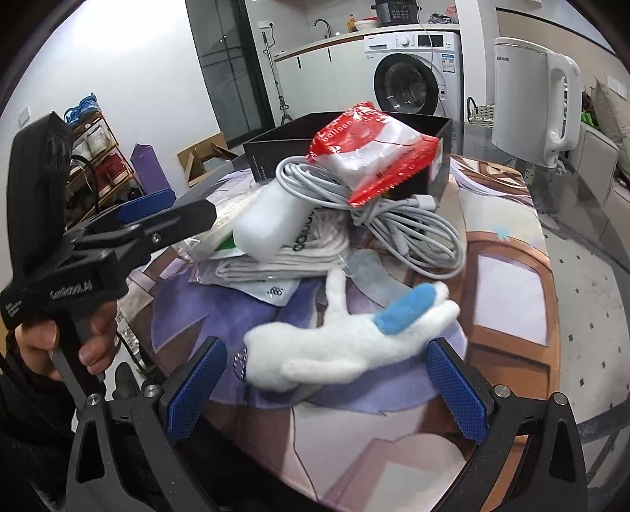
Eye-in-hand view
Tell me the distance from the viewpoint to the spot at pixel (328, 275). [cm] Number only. 14.8
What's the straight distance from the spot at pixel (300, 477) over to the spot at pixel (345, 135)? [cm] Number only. 18.0
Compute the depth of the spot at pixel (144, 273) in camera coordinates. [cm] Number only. 21.5
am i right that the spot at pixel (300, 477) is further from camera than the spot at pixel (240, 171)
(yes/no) No
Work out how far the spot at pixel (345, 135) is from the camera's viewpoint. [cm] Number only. 12.1
